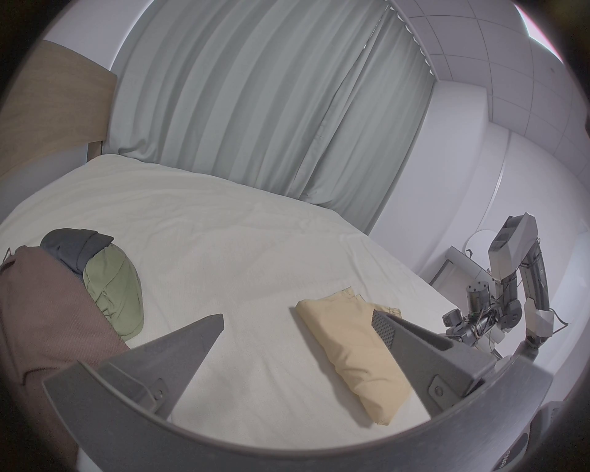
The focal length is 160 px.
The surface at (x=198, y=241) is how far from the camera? About 13.8 in.
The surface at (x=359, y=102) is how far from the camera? About 42.2 in.
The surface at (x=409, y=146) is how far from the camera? About 62.9 in.
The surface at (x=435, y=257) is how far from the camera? About 67.7 in.
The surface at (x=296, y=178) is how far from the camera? About 50.2 in.
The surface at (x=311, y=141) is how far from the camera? About 45.1 in.
